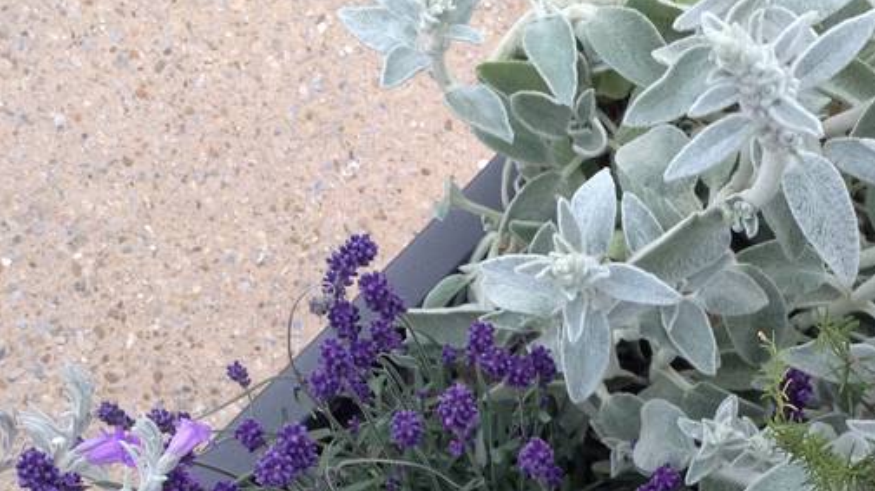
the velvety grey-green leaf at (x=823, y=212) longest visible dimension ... 0.07m
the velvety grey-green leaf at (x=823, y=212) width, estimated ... 0.03m
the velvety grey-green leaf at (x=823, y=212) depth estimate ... 1.22m
